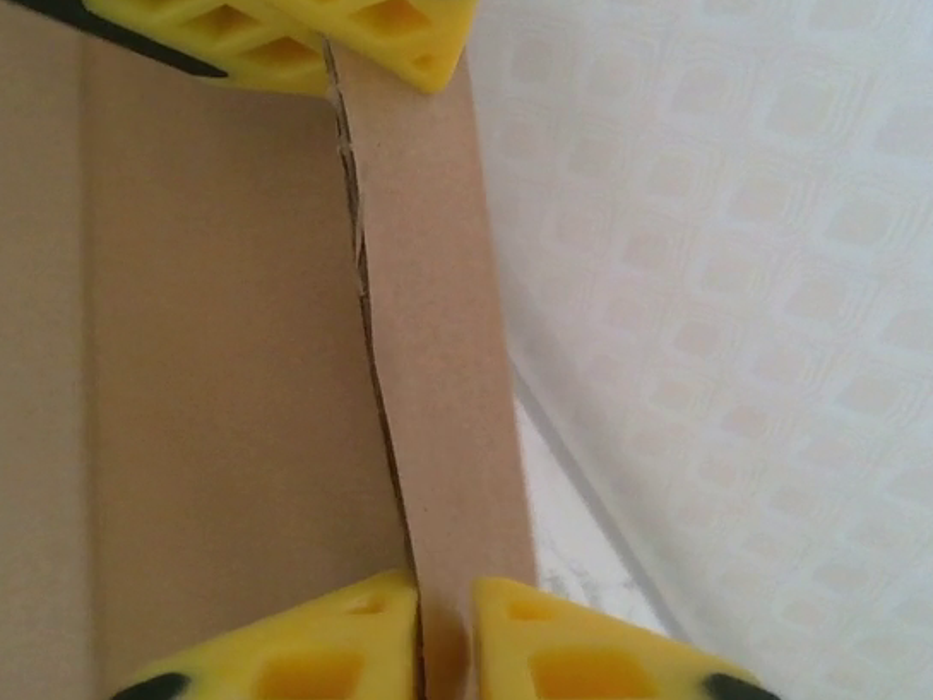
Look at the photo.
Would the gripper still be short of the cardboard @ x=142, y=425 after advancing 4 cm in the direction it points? yep
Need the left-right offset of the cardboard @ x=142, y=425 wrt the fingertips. left 7.3 cm
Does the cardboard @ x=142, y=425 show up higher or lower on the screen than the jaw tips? higher
